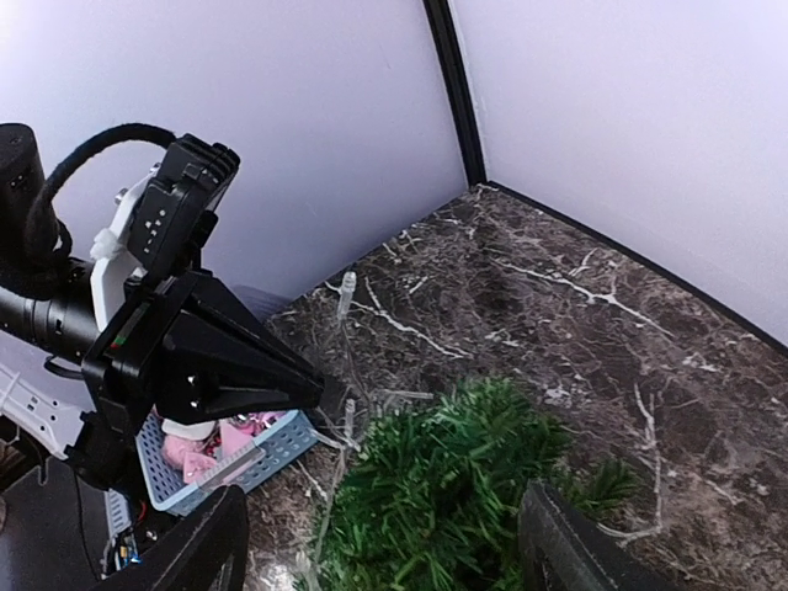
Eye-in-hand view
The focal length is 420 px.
would moving the gripper left put more distance between it and the basket @ [288, 437]? -> nope
In the photo, is the basket @ [288, 437] further right or further left than the foliage @ [427, 501]? -> left
If the basket @ [288, 437] stays put, does the foliage @ [427, 501] need a nudge closer to the camera or farther from the camera to meet it? -> farther
